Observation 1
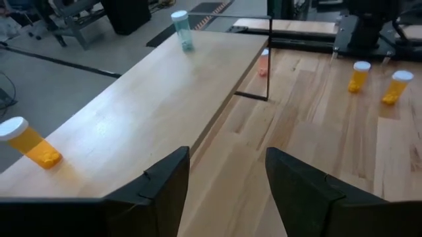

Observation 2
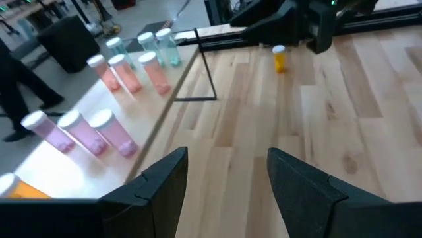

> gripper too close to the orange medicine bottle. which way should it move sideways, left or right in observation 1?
Right
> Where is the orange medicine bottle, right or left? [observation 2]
Left
